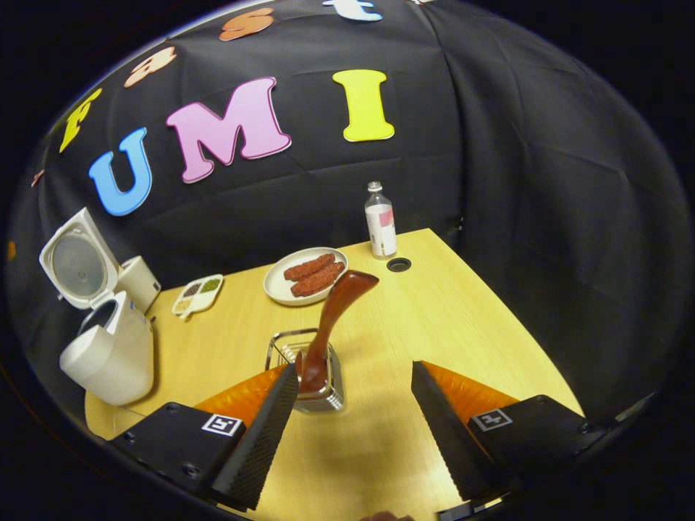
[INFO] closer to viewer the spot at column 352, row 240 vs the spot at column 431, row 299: spot at column 431, row 299
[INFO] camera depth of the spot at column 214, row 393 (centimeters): 28
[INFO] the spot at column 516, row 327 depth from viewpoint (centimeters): 28
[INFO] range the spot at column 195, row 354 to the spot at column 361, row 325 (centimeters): 35
